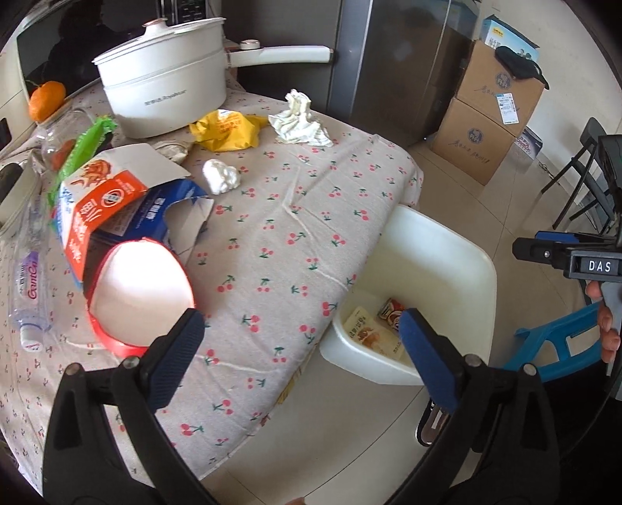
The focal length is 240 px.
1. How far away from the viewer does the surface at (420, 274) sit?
Approximately 40.3 centimetres.
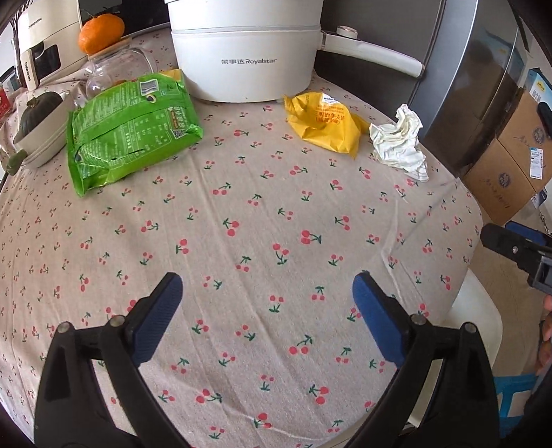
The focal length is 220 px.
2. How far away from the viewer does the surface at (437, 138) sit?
Approximately 36.7 centimetres.
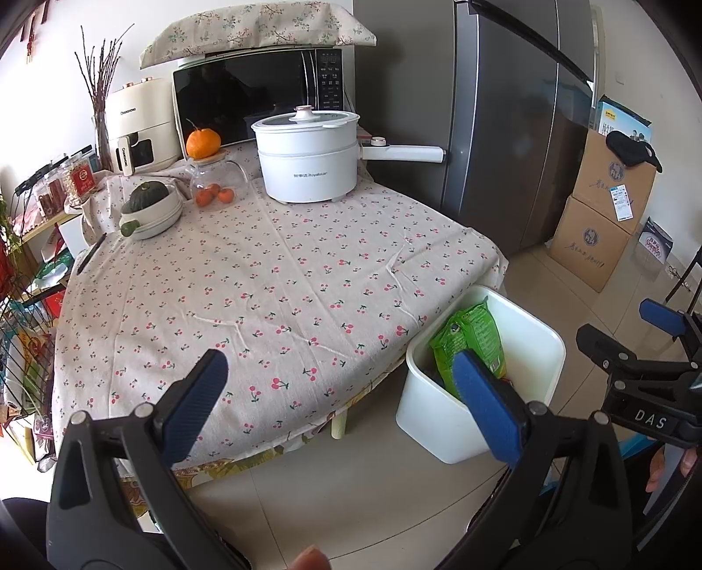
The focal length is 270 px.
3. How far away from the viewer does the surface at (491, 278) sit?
Approximately 42.2 centimetres.
